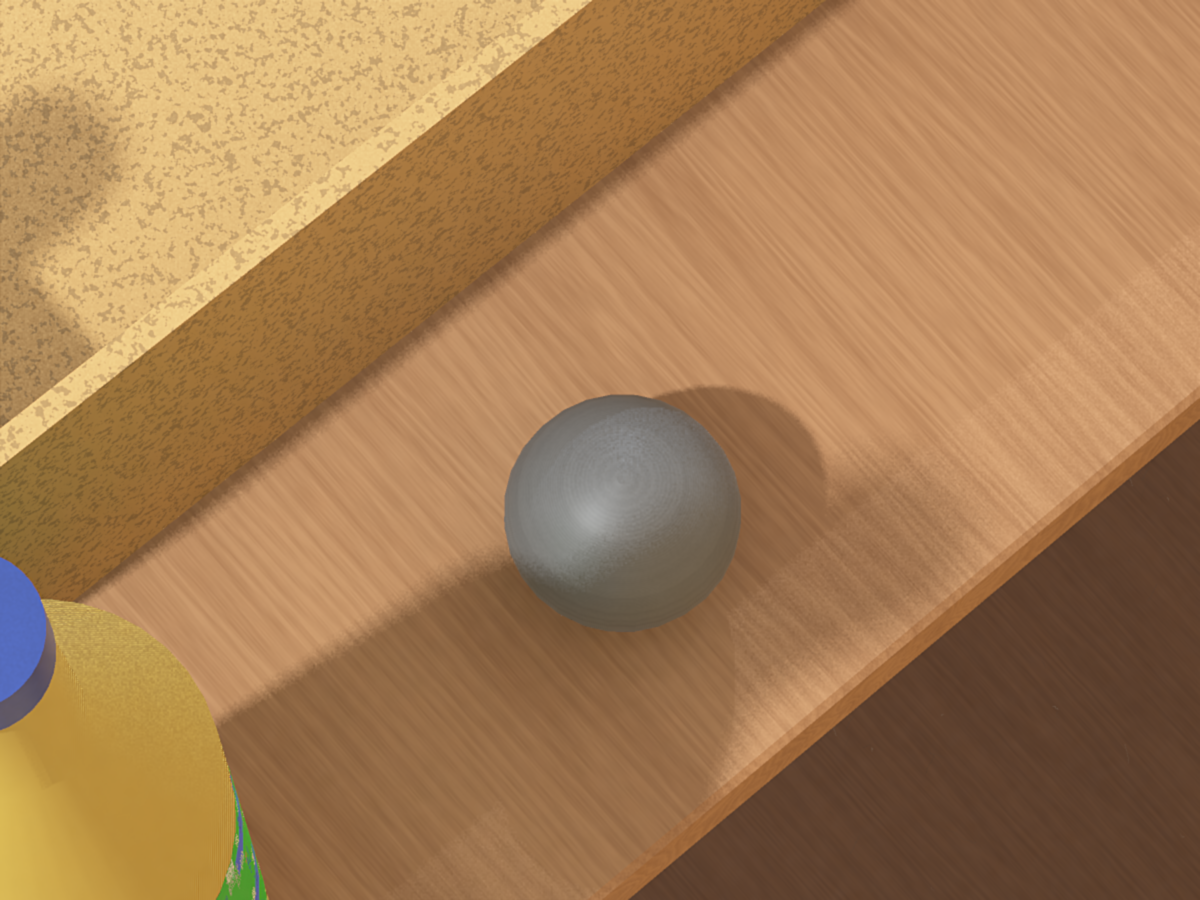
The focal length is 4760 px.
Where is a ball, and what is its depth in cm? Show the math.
Position in the image: (622, 513)
Edge pixels: (504, 513), (740, 513)
Apparent size = 740 - 504 = 236 px
Real size ≈ 5.6 cm
Depth = focal length × real size / apparent size = 4760 × 5.6 / 236 = 112.9 cm
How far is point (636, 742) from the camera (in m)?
1.148
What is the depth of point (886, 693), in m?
1.809
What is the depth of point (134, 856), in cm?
93.0
